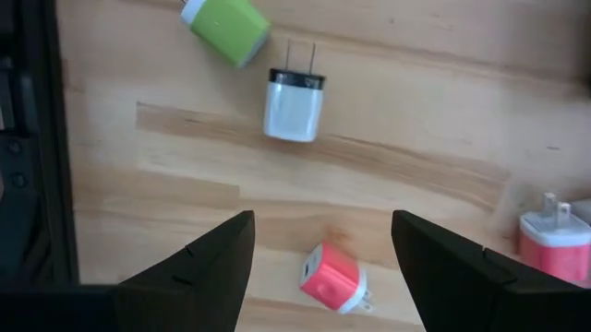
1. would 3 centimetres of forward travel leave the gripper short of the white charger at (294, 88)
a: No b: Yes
b: Yes
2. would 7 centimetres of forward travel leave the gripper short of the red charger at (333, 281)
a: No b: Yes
a: No
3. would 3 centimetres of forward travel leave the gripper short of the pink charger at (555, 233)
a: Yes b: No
a: Yes
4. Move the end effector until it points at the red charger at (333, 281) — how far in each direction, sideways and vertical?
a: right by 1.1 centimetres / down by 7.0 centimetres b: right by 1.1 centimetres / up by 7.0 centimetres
a: right by 1.1 centimetres / down by 7.0 centimetres
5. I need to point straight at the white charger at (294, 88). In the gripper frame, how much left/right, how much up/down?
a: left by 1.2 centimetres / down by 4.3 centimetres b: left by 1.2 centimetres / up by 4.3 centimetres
b: left by 1.2 centimetres / up by 4.3 centimetres
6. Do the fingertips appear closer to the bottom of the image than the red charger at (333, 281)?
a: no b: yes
a: no
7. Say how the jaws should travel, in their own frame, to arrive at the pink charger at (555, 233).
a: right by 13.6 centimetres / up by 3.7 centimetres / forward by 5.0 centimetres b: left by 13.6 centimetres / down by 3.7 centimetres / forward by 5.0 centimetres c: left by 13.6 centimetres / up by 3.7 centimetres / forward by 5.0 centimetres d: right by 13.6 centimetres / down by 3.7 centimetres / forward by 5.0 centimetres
d: right by 13.6 centimetres / down by 3.7 centimetres / forward by 5.0 centimetres
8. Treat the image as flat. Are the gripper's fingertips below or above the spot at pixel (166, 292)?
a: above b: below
a: above
